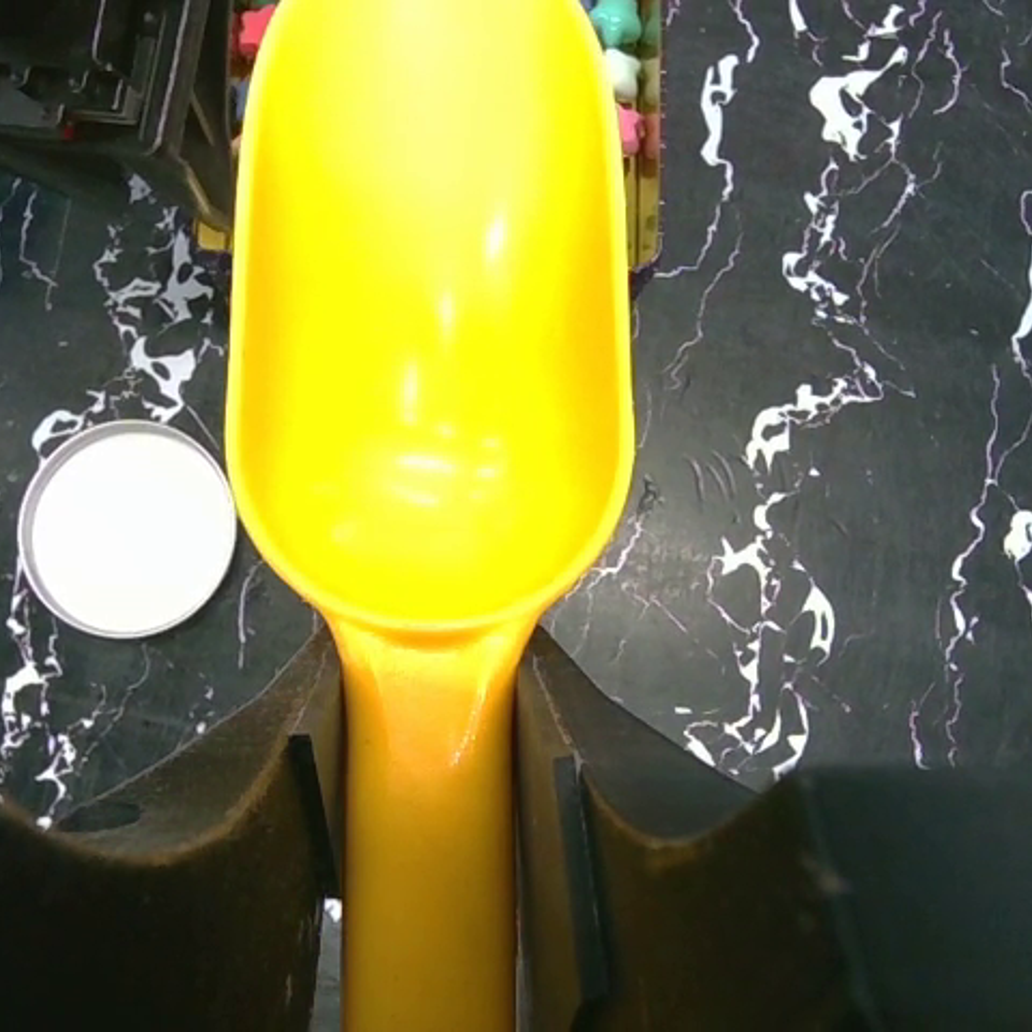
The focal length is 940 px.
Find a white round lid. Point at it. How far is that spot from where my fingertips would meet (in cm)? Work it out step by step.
Where the fingertips would meet: at (432, 645), depth ≈ 14.9 cm
White round lid: at (130, 521), depth ≈ 36.9 cm
Forward = object depth − fingertip depth = 36.9 − 14.9 = 22.0 cm
Right of the fingertips ≈ -12.3 cm
Down from the fingertips ≈ -2.1 cm
Distance = √(forward² + right² + down²) = √(22.0² + (-12.3)² + (-2.1)²) = 25.3 cm
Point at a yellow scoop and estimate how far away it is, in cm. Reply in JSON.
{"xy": [433, 370], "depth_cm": 15.5}
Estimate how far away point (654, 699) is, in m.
0.361
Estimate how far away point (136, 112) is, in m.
0.267
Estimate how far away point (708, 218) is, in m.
0.390
